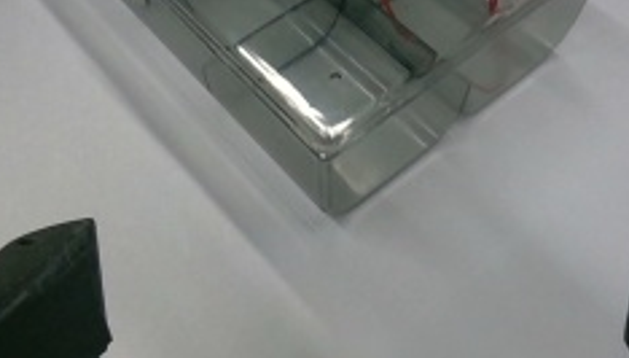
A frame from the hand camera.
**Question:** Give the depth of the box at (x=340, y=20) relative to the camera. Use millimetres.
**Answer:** The depth is 229 mm.

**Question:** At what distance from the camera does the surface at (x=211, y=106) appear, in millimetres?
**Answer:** It's 217 mm away.

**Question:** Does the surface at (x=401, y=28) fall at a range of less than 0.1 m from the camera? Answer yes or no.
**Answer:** No.

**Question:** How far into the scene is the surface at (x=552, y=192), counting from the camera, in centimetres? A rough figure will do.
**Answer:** Looks like 20 cm.

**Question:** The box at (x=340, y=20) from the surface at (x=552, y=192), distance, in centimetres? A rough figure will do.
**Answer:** roughly 10 cm

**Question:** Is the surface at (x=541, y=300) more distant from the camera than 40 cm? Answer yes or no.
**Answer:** No.

